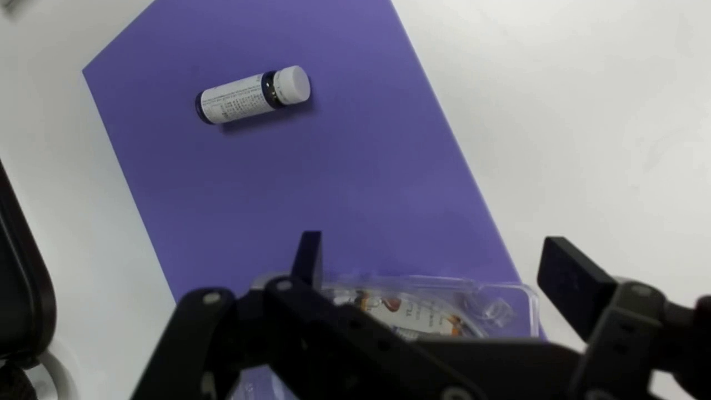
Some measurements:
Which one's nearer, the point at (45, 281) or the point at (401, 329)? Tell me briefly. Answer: The closer one is the point at (401, 329).
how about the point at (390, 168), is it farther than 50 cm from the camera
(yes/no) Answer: No.
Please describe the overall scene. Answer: A purple sheet lies on a white surface, with a small labelled bottle resting on its side upon it. The dark fingers of a gripper extend across the lower part of the view, near a clear plastic container with a printed label. A black object is partly visible at the left edge.
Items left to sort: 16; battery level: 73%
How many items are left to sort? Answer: There are 16 items left to sort.
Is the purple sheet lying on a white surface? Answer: Yes, the purple sheet is lying on a white surface.
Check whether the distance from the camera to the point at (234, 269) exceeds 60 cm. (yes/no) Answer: No.
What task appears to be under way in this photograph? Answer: A gripper appears to be handling or positioning itself over a clear plastic container.
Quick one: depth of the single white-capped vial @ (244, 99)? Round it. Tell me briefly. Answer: It's 26 cm away.
